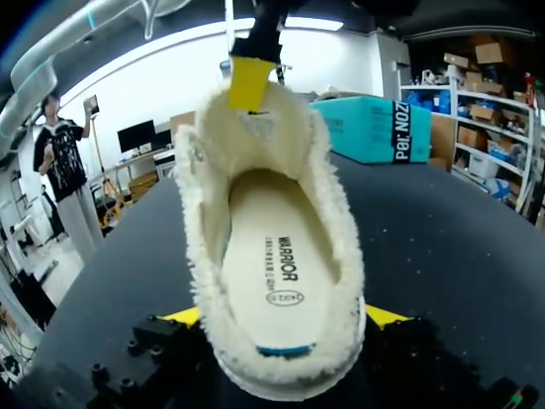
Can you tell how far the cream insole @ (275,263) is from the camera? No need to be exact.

101 mm.

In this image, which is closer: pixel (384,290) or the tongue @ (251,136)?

Pixel (384,290).

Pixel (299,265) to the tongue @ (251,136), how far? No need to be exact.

94 mm.

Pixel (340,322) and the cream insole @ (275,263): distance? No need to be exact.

48 mm.

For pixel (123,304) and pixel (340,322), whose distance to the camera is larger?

Pixel (123,304).

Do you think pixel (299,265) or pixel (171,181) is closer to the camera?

Pixel (299,265).

